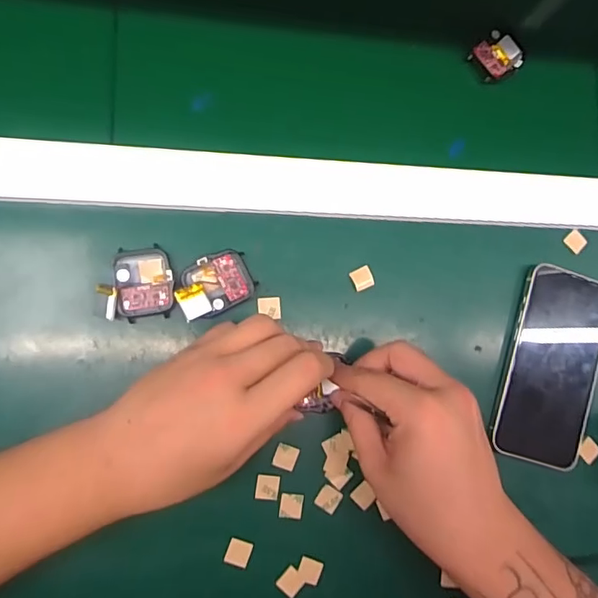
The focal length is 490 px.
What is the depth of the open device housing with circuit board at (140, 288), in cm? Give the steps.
Edges: (132, 250), (132, 323)
Physical size ≈ 4.8 cm
Size in pixels = 323 - 250 = 73 px
Distance from the camera = focal length * physical size / size in pixels = 490 * 4.8 / 73 = 32.2 cm
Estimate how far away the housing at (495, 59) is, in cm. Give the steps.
Edges: (483, 80), (521, 49)
Physical size ≈ 3.9 cm
Size in pixels = sqrt((521 - 483)^2 + (80 - 49)^2) = 49 px
Distance from the camera = focal length * physical size / size in pixels = 490 * 3.9 / 49 = 39.0 cm
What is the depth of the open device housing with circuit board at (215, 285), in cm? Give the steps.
Edges: (176, 301), (248, 269)
Physical size ≈ 5.2 cm
Size in pixels = sqrt((248 - 176)^2 + (301 - 269)^2) = 79 px
Distance from the camera = focal length * physical size / size in pixels = 490 * 5.2 / 79 = 32.3 cm
